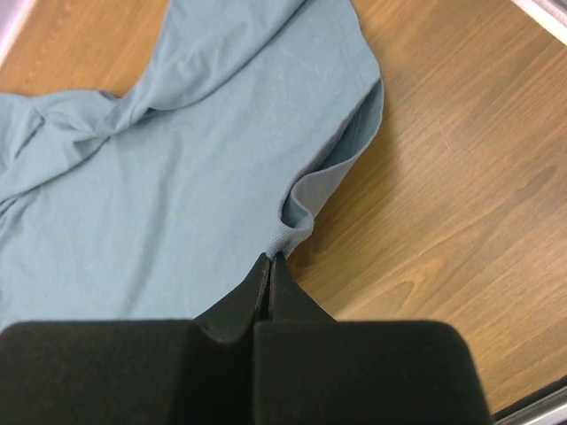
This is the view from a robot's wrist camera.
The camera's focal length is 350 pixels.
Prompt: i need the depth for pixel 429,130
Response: around 28.4 centimetres

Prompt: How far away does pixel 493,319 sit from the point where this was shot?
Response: around 27.0 centimetres

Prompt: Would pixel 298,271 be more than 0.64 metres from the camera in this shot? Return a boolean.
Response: false

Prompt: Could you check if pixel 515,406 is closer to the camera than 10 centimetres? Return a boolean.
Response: false

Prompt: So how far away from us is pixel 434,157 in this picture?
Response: around 28.3 centimetres

